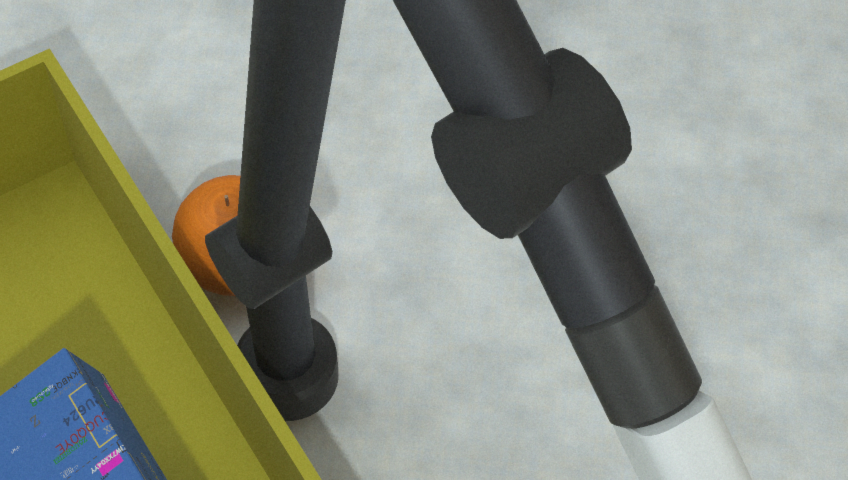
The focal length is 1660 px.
Input: which of point [716, 443] and point [273, 327] does the camera see from farther away
A. point [273, 327]
B. point [716, 443]
Output: A
Input: Along the viewing direction, how far away is point [186, 89]?
A. 2417 mm
B. 1264 mm
Output: B
Input: How far is point [89, 459] from where the picture was taken?
A. 942 mm
B. 492 mm
C. 134 mm
D. 257 mm
Output: A
Input: Depth to point [95, 360], please.
A. 542 mm
B. 1136 mm
C. 2380 mm
Output: B
